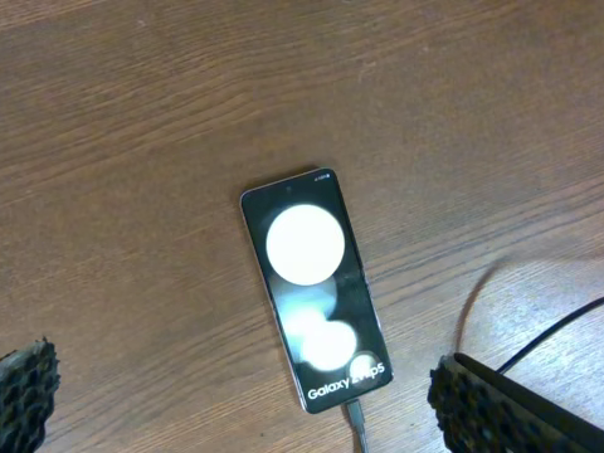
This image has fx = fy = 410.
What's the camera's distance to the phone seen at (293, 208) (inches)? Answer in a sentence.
The phone has a depth from the camera of 11.2 inches.
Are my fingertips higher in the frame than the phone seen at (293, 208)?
No.
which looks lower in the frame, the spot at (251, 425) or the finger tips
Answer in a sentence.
In the frame, the spot at (251, 425) appears lower than the finger tips.
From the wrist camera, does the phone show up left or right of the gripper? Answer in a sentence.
In this image, the phone sits on the gripper's right.
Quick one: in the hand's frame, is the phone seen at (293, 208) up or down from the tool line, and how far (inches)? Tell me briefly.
Go 1.6 inches down.
